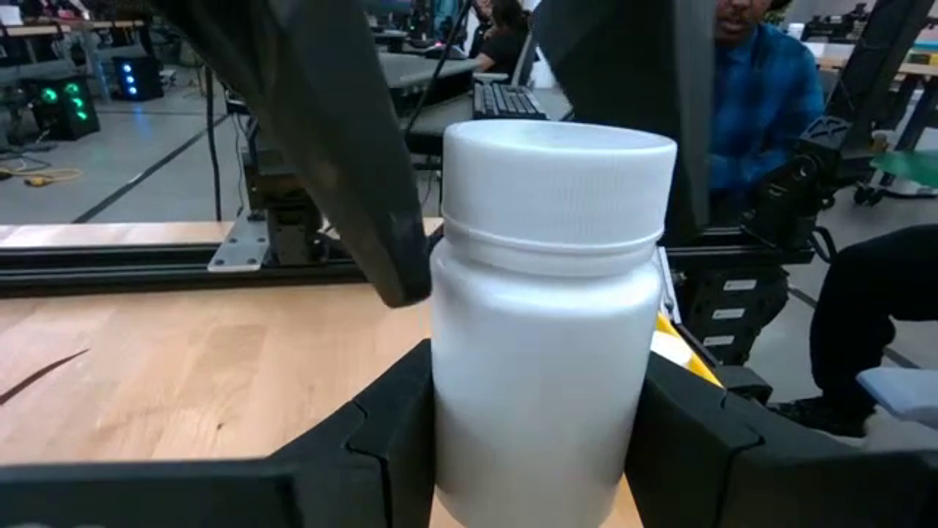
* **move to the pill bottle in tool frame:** right by 0.0 centimeters, up by 2.6 centimeters, back by 3.7 centimeters
